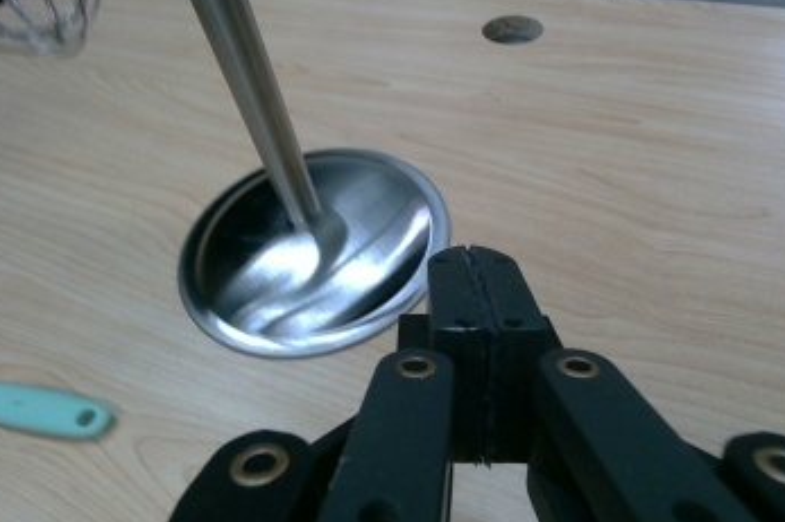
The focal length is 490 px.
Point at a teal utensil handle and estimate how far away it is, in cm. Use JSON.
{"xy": [30, 407], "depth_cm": 21.1}
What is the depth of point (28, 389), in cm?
21.8
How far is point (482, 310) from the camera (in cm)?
8.7
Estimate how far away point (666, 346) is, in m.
0.21
